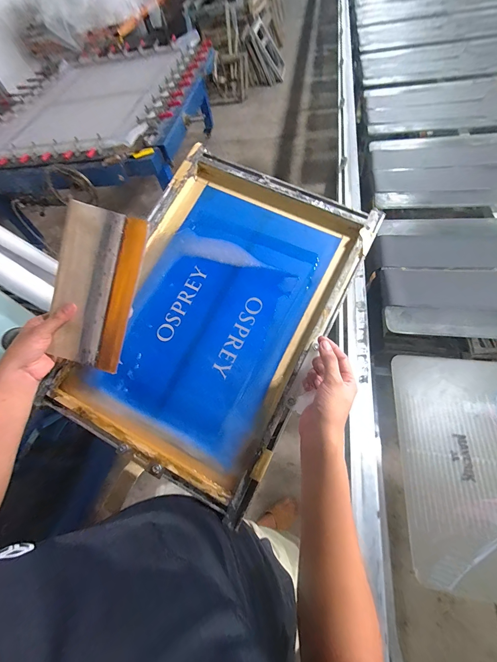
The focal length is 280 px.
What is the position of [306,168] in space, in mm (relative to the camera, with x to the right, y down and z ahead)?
(483, -1343, 2308)

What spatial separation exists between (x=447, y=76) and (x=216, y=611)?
202.8 cm

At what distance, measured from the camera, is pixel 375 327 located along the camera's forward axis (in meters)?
0.863

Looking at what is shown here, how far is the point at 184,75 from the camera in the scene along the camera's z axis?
187.3 centimetres

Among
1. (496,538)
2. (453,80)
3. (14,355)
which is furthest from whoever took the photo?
(453,80)

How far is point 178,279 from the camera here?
0.536 meters

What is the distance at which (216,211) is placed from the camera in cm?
56.1

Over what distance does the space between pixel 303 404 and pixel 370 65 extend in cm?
193.7

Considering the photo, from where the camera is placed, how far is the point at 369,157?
43.97 inches

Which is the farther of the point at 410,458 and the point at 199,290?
the point at 410,458

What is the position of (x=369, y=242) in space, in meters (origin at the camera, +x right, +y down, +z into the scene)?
(0.214, -0.157, 0.495)

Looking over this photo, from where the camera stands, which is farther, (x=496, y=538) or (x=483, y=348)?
(x=483, y=348)

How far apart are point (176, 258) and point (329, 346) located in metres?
0.335

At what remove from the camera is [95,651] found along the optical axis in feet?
0.592

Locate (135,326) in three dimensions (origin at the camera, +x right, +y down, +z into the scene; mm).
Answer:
(-207, -7, 517)

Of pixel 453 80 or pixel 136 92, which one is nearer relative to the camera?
pixel 453 80

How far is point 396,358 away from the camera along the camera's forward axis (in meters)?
0.702

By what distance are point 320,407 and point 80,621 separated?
0.913 ft

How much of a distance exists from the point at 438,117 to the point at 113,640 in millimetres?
1745

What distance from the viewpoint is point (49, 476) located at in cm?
96.9

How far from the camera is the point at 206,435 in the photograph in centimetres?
47.2

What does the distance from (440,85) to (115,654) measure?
2.007 metres

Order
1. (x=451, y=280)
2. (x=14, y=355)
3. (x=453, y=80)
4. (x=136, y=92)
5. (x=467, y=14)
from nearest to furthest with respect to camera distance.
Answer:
(x=14, y=355) → (x=451, y=280) → (x=453, y=80) → (x=467, y=14) → (x=136, y=92)
